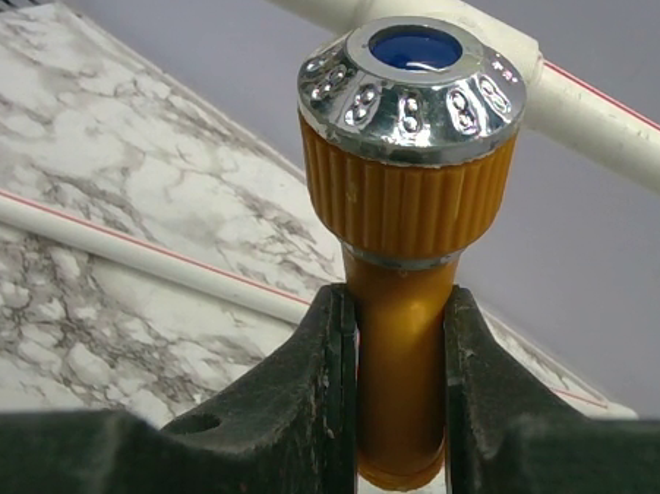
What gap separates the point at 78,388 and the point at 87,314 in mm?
66

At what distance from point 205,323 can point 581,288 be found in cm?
40.1

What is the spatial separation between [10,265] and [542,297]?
524mm

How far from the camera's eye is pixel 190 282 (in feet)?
1.966

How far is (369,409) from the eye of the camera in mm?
126

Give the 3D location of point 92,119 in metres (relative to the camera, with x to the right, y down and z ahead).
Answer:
(-0.242, -0.134, 0.698)

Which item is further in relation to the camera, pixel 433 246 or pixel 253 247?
pixel 253 247

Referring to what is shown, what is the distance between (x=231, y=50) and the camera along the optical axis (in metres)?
0.756

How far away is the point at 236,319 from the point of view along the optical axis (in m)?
0.593

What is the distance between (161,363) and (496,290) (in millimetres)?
388

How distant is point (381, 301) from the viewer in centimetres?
12.2

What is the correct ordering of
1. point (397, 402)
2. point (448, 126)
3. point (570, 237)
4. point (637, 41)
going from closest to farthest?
1. point (448, 126)
2. point (397, 402)
3. point (637, 41)
4. point (570, 237)

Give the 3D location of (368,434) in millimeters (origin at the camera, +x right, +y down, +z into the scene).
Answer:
(8, 37, 127)

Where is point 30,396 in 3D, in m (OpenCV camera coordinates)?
(-0.205, 0.104, 0.480)

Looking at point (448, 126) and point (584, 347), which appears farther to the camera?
point (584, 347)

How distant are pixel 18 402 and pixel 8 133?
0.281 metres

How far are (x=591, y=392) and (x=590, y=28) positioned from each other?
0.420 metres

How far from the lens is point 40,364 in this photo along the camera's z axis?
49.9 cm

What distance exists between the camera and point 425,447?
0.126 metres

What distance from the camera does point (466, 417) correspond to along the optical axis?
0.077 meters

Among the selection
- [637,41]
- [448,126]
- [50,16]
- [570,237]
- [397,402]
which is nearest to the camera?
[448,126]

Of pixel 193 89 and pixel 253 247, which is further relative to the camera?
pixel 193 89

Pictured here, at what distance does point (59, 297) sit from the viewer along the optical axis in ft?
1.779
